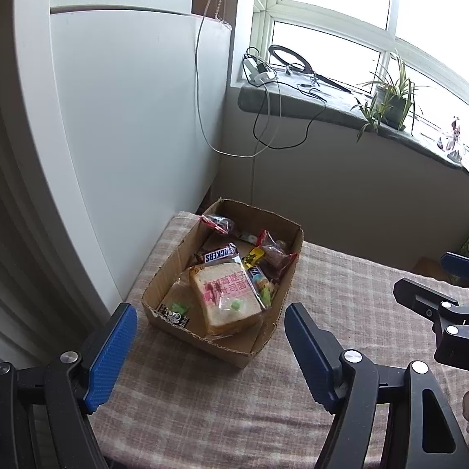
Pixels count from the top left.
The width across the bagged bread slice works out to 0.076 meters.
